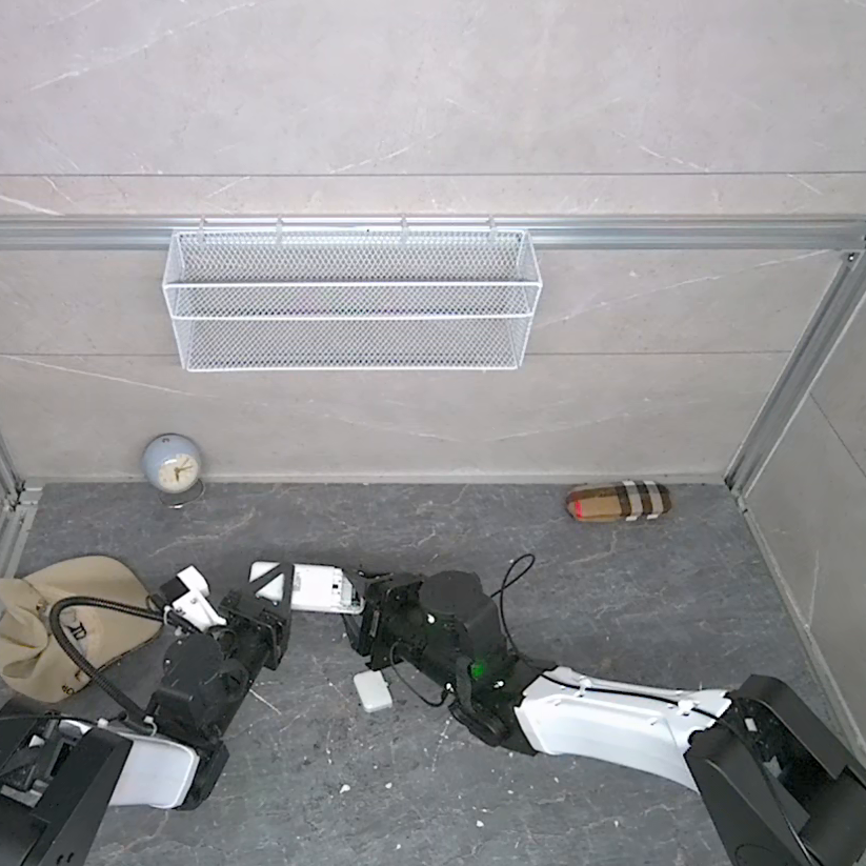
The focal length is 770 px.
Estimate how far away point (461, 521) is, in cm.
118.7
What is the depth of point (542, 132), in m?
0.856
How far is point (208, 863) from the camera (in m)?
0.859
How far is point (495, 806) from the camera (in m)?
0.902
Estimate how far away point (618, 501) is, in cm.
116.3
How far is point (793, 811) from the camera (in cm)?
48.0
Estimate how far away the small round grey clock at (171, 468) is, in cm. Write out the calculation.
Opposite edges: (171, 429), (171, 507)
Real size ≈ 12.2 cm
Size in pixels = 507 - 429 = 78 px
Depth = focal length × real size / size in pixels = 770 × 12.2 / 78 = 120.4 cm
